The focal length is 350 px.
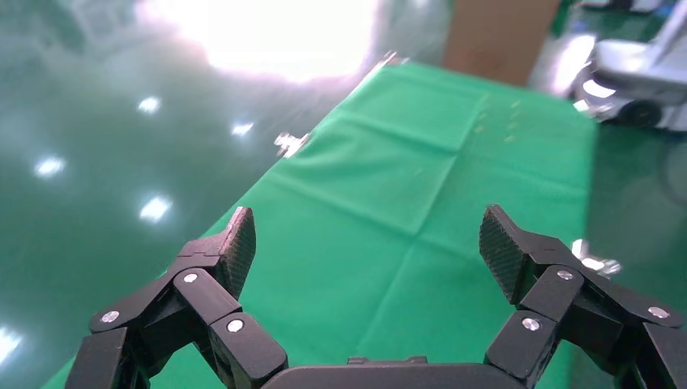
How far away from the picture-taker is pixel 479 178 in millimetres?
721

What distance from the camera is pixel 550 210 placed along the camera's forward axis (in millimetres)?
670

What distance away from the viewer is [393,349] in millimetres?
484

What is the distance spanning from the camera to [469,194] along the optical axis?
68.9 centimetres

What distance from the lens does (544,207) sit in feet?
2.22
